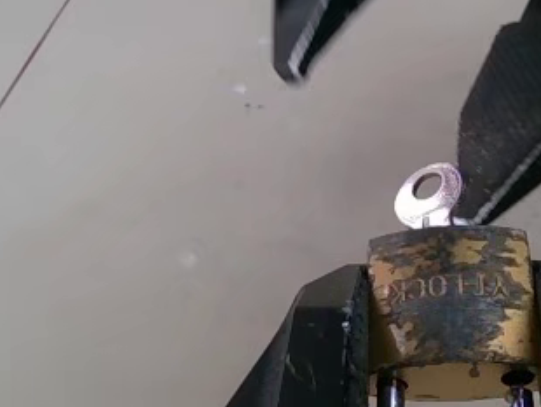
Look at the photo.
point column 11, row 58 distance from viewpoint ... 13.0 inches
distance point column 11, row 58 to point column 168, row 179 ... 4.7 inches
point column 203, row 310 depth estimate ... 8.5 inches
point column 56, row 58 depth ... 12.8 inches
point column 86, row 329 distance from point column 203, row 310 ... 1.4 inches
